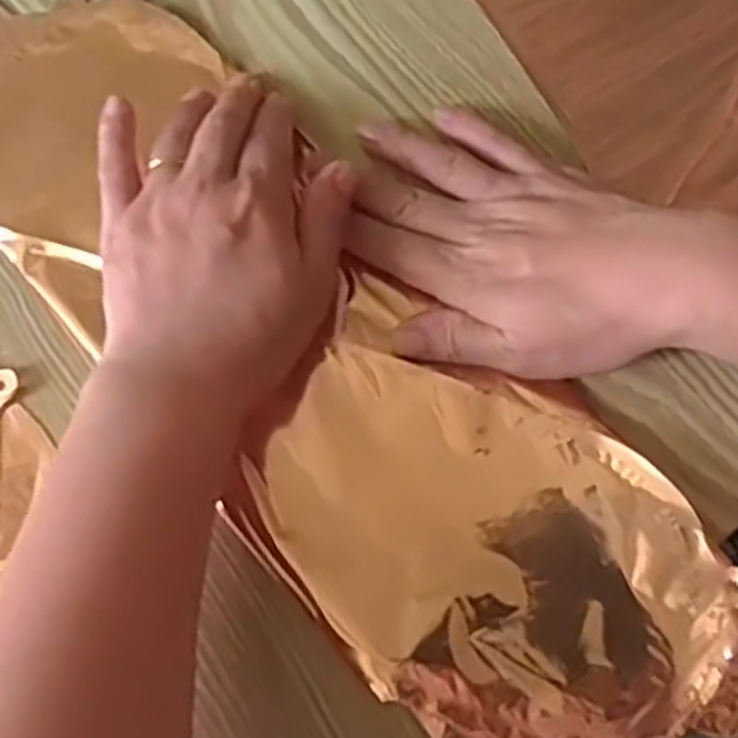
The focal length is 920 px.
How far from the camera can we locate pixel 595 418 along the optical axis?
36.0 centimetres

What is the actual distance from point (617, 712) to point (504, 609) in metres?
0.06

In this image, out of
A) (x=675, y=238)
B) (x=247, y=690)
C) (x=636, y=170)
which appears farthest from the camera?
(x=636, y=170)

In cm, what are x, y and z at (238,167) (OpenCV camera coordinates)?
(-5.1, -7.9, 36.1)

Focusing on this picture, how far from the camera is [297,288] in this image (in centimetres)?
34.5

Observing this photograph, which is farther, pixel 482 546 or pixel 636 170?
pixel 636 170

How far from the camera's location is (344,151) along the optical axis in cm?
40.6

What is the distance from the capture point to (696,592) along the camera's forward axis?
338 millimetres

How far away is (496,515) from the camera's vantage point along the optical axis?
36.1 cm

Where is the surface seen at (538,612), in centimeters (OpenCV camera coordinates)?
(6.5, 9.3, 35.2)

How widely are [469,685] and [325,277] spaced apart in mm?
163

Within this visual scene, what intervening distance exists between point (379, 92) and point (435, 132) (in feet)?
0.12

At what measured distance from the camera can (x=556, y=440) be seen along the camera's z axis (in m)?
0.36

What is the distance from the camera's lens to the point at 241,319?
0.33 metres

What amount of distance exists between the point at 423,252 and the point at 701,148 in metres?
0.14

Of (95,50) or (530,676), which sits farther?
(95,50)

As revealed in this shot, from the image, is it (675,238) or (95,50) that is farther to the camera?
(95,50)

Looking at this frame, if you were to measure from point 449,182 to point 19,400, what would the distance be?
0.20m

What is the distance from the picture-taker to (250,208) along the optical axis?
345 mm

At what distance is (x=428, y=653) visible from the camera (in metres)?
0.35

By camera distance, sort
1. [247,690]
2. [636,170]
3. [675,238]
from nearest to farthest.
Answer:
[675,238] < [247,690] < [636,170]

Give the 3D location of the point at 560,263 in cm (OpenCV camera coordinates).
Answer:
(7.1, -3.9, 33.5)
